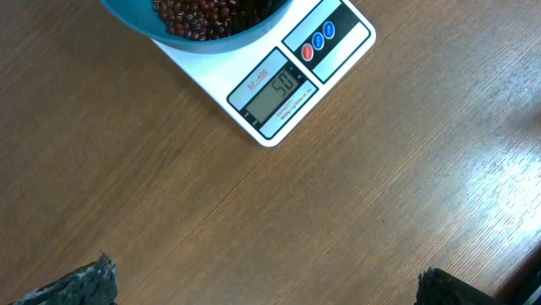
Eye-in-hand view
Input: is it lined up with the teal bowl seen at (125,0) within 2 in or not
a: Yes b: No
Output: b
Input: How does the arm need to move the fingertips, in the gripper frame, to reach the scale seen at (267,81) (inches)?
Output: 0.1 in to the left, then 0.5 in up, then 9.2 in forward
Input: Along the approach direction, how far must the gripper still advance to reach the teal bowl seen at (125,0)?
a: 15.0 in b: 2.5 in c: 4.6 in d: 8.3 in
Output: d
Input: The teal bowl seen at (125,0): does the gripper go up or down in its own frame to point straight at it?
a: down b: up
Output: b
